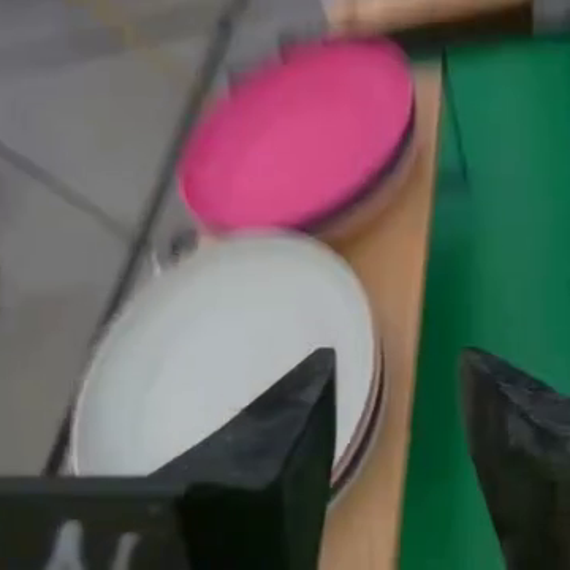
Is the pointing axis of your fingers within 2 inches of the white plate near (260, 300)? Return a boolean.
Answer: false
What's the distance to the white plate near (260, 300) from the camera position?
Answer: approx. 13.8 inches
